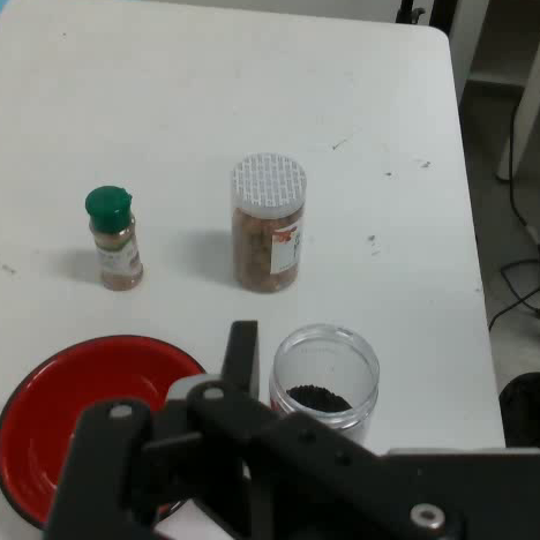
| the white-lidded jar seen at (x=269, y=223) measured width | 0.06 m |
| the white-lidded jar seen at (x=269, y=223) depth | 0.58 m |
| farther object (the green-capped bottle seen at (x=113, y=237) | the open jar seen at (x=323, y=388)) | The green-capped bottle |
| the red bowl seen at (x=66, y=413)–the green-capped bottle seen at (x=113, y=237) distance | 0.15 m |
